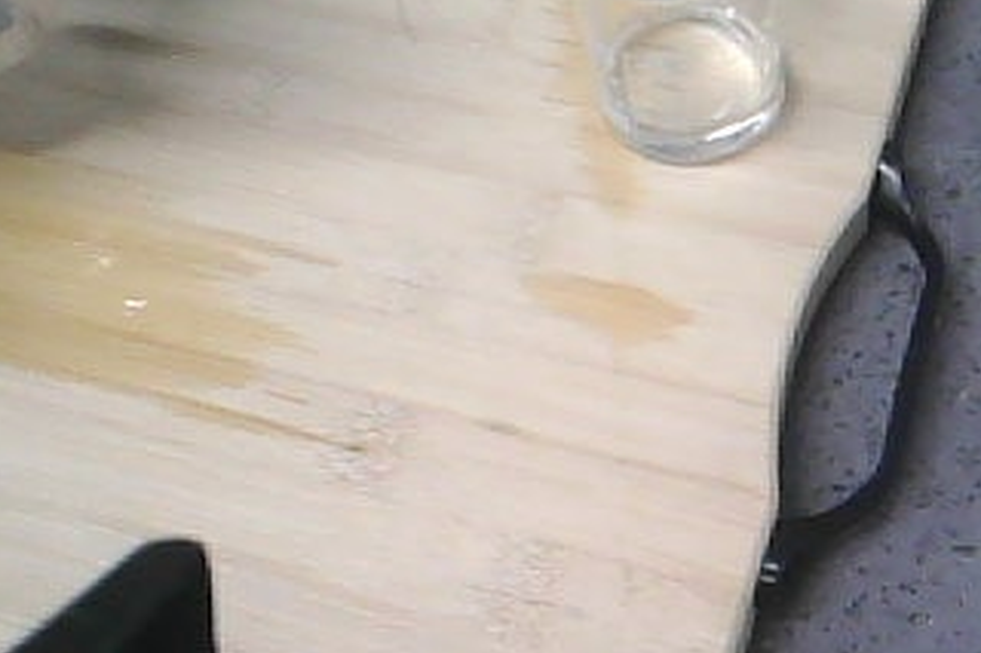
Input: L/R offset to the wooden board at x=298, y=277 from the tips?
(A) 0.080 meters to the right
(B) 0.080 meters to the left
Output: (B)
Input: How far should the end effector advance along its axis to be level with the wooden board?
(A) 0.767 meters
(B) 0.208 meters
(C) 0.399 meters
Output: (B)
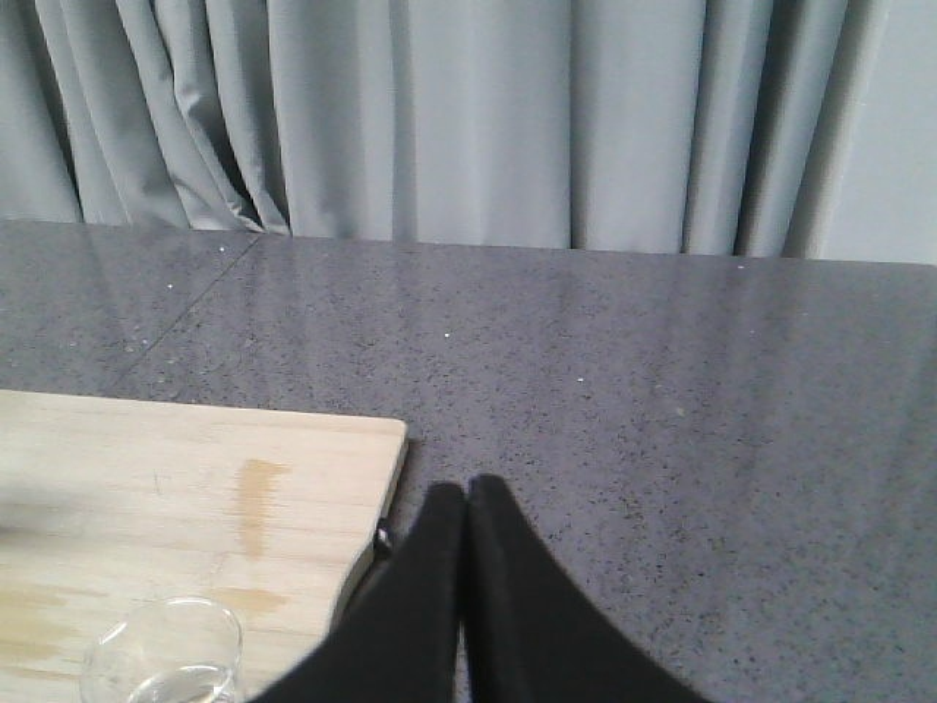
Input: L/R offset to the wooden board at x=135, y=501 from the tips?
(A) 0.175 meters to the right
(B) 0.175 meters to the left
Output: (B)
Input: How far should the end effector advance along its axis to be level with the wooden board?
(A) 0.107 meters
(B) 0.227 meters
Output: (B)
